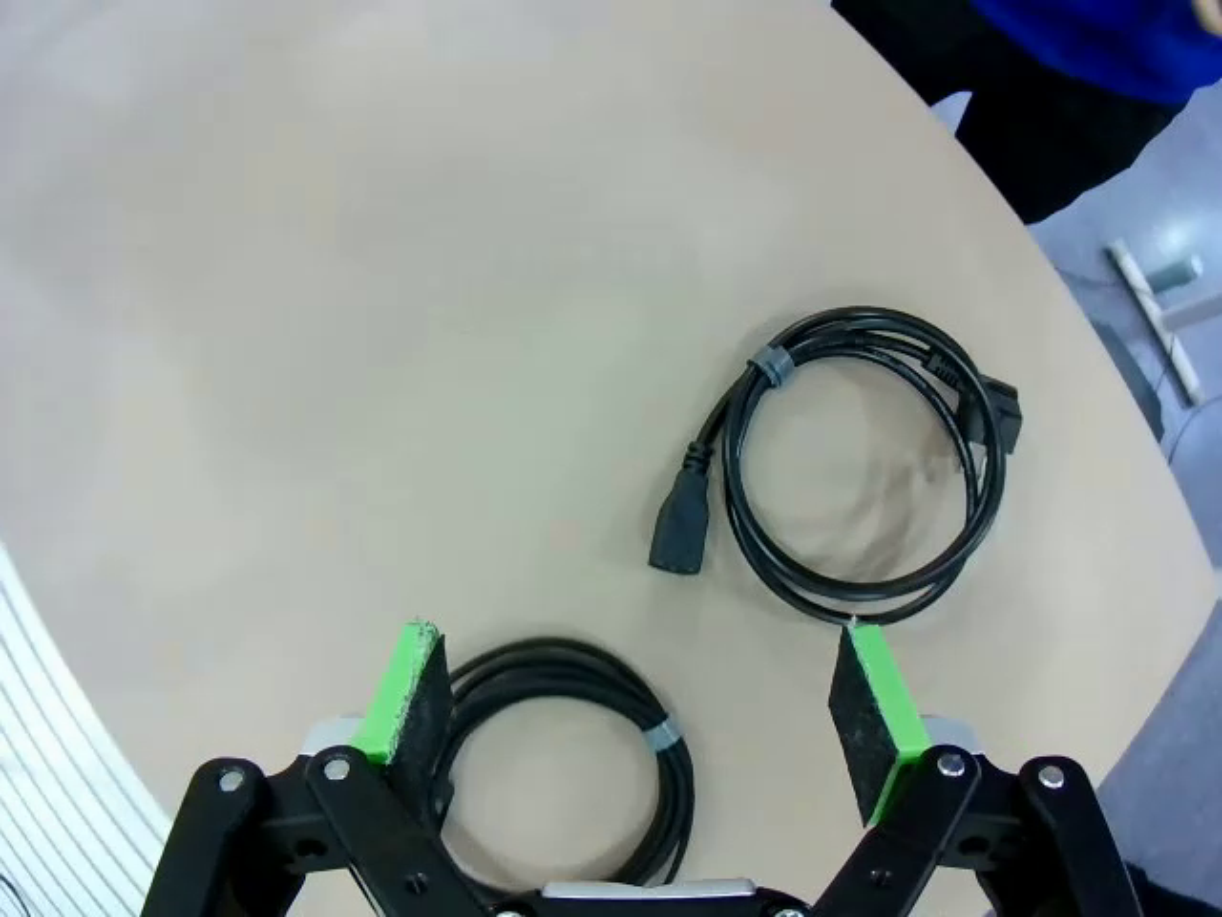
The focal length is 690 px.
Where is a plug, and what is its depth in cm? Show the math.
Location: (676, 549)
Edges: (673, 571), (694, 443)
Span in pixels = sqrt((694 - 673)^2 + (571 - 443)^2) = 130 px
Physical span ≈ 6.1 cm
Depth = focal length * physical span / span in pixels = 690 * 6.1 / 130 = 32.4 cm
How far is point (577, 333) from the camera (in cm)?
32.3
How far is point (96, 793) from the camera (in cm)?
26.9
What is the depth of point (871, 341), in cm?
32.5
